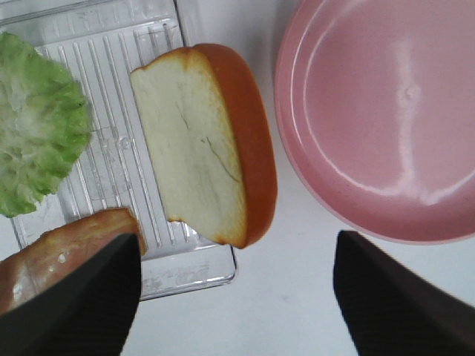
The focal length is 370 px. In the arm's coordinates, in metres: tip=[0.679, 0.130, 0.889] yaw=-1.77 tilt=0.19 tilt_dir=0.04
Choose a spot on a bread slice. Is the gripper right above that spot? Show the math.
Bread slice: at (198, 99)
Where the gripper would land: (238, 217)
Gap right in the image ~ -0.019 m
Gap up in the image ~ 0.050 m
Image right, in the arm's axes = (cos(yaw), sin(yaw)) = (cos(-1.77), sin(-1.77)) = (-0.198, -0.980)
Image up, in the arm's axes = (-sin(yaw), cos(yaw)) = (0.980, -0.198)
Move = gap right * image right + gap up * image up = -0.019 * (-0.198, -0.980) + 0.050 * (0.980, -0.198) = (0.053, 0.009) m
New position = tip + move = (0.679, 0.130) + (0.053, 0.009) = (0.732, 0.139) m
Length of the move = sqrt(0.053**2 + 0.009**2) = 0.054 m
Lined up (within 0.02 m)? 0.054 >= 0.02, so no
